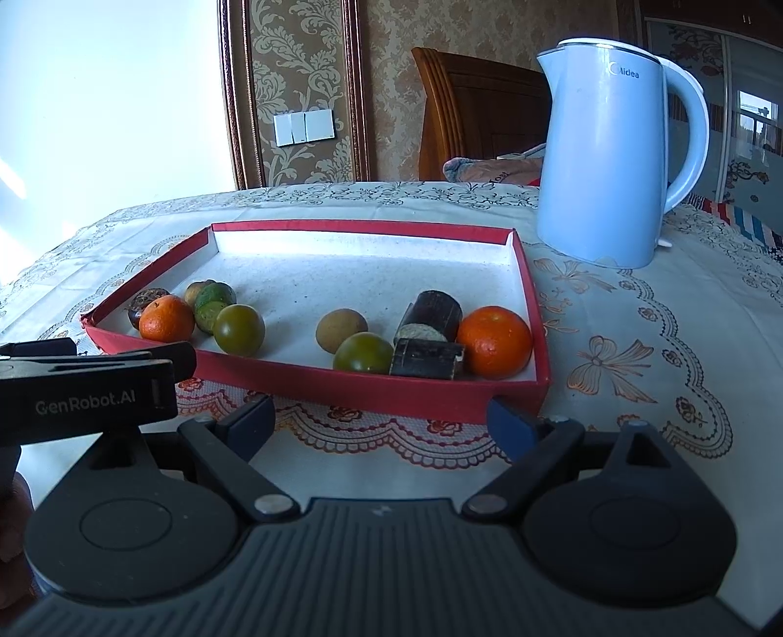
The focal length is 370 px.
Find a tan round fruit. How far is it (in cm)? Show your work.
Pixel: (341, 324)
Edges: (317, 342), (359, 313)
Apparent span = sqrt((359 - 317)**2 + (342 - 313)**2) = 51 px
True span ~ 3.1 cm
Distance = focal length * true span / apparent span = 370 * 3.1 / 51 = 22.5 cm
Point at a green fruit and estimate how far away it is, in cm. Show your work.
Pixel: (365, 352)
Edges: (337, 349), (393, 354)
Apparent span = sqrt((393 - 337)**2 + (354 - 349)**2) = 56 px
True span ~ 2.9 cm
Distance = focal length * true span / apparent span = 370 * 2.9 / 56 = 19.2 cm
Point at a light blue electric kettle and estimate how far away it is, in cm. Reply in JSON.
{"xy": [605, 200], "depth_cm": 29.4}
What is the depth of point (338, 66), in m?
0.884
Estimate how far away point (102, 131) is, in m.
0.665
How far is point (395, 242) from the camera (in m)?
0.328
